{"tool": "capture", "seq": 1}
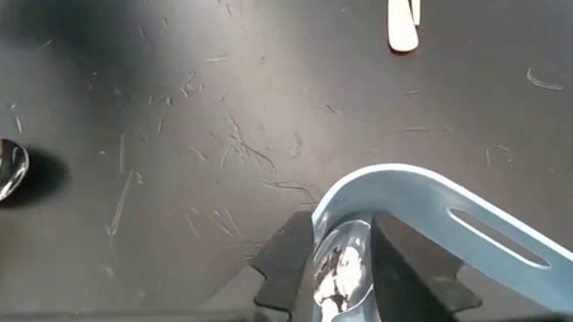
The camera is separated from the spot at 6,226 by 242 millimetres.
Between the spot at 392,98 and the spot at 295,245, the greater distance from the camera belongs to the spot at 392,98.
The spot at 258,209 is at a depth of 241 millimetres.
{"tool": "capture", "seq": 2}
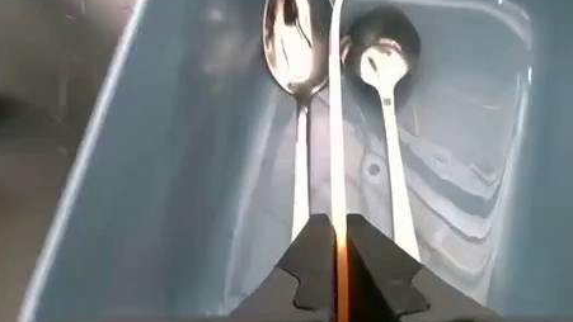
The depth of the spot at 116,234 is 124 millimetres.
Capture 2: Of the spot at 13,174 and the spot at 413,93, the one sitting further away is the spot at 13,174.
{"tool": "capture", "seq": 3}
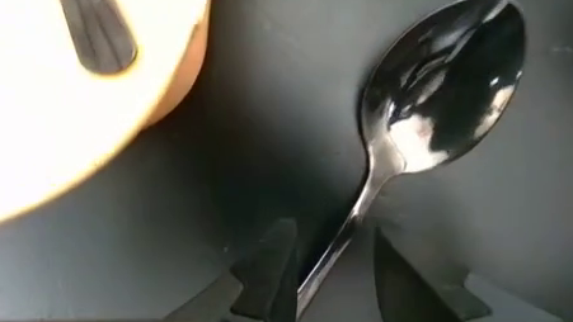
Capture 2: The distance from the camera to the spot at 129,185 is 126 millimetres.
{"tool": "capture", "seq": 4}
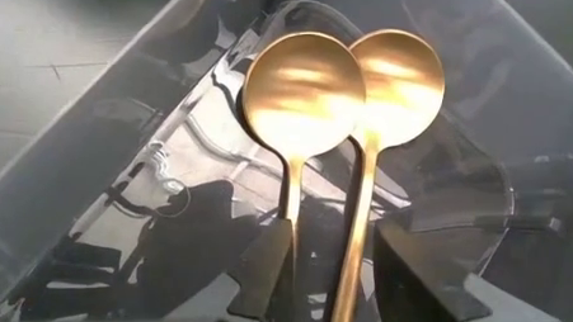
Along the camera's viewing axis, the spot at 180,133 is 142 millimetres out.
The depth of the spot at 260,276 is 70 millimetres.
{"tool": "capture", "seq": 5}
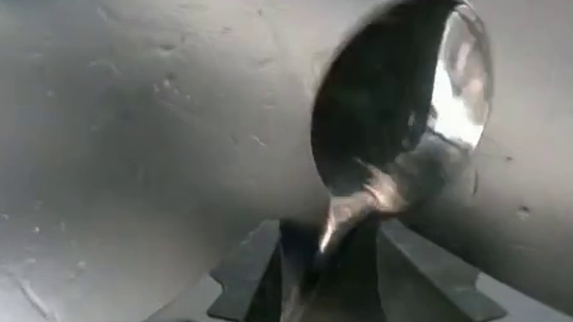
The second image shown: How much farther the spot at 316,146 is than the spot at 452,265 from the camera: 25 millimetres.
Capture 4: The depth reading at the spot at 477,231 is 163 millimetres.
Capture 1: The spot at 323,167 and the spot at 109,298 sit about 143 millimetres from each other.
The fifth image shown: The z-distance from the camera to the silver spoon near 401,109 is 95 millimetres.
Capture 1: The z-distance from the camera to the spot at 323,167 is 245 millimetres.
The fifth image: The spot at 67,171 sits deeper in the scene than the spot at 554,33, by 30 millimetres.
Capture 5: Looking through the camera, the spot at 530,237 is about 93 millimetres away.
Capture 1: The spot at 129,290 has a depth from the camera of 233 millimetres.
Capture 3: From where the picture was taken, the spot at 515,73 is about 122 millimetres away.
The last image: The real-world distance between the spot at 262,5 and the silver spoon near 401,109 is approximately 45 millimetres.
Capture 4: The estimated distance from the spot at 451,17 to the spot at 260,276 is 149 millimetres.
